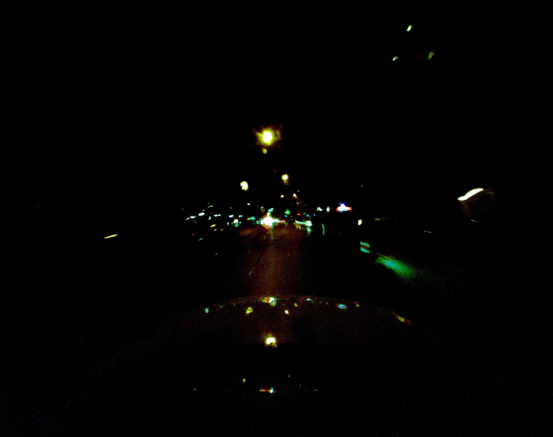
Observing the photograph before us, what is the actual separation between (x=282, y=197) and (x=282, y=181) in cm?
858

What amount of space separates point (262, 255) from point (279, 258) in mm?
910

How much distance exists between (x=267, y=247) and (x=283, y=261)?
358 centimetres

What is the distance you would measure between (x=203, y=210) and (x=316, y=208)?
35.0 meters

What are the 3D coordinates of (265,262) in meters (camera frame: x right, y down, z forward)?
(-0.52, 1.58, 7.27)

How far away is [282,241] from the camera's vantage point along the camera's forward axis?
13599mm

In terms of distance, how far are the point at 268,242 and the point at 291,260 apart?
5.80 metres

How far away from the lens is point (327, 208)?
4020 centimetres

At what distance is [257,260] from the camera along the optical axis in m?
7.43

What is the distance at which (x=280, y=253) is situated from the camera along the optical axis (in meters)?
8.84

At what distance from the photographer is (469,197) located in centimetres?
1370

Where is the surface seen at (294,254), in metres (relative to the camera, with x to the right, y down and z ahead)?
(0.59, 1.52, 8.54)

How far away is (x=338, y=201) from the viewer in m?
33.0

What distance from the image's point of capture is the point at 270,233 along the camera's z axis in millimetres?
20530

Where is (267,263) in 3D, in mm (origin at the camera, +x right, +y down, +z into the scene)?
(-445, 1549, 7022)

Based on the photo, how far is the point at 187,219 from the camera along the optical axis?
31.9m

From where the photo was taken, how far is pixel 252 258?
7.97m

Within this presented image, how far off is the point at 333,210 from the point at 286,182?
1211 centimetres
